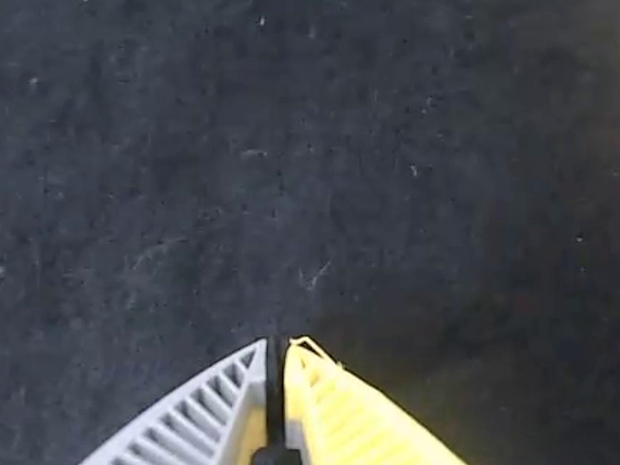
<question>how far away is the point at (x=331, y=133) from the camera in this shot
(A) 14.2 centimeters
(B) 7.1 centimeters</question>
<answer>A</answer>
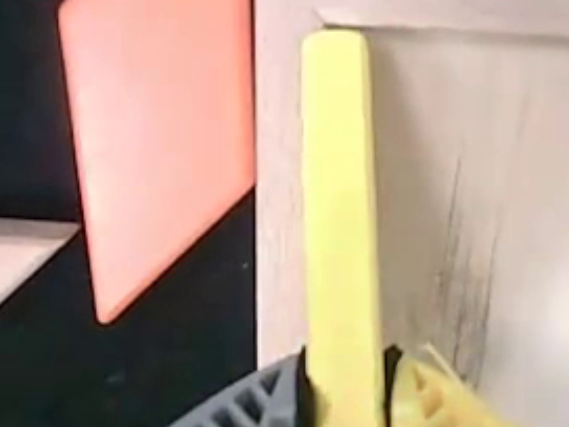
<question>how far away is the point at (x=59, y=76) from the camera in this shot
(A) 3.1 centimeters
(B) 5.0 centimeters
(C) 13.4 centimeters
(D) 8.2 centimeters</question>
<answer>C</answer>
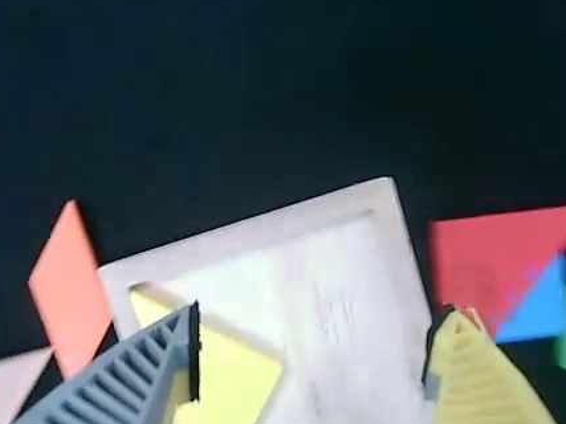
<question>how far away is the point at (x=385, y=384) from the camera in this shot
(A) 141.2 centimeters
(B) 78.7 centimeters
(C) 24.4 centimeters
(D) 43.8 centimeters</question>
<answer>C</answer>
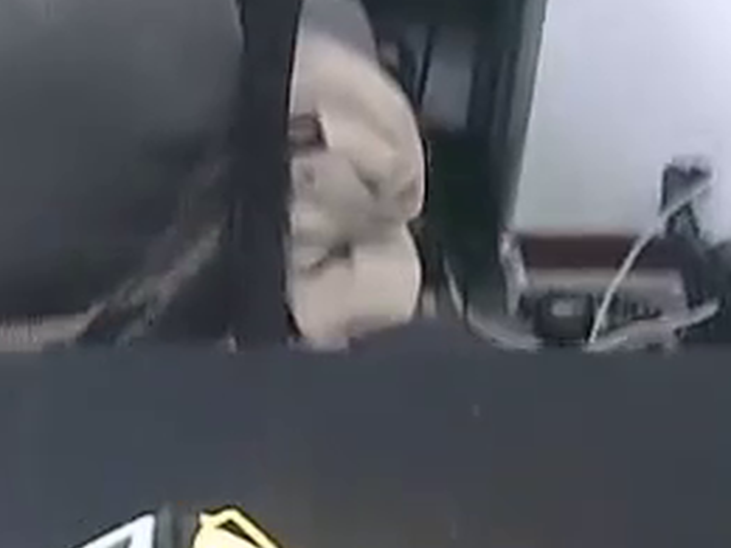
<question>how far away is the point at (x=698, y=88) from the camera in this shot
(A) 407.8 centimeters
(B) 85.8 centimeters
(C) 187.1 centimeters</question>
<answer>C</answer>
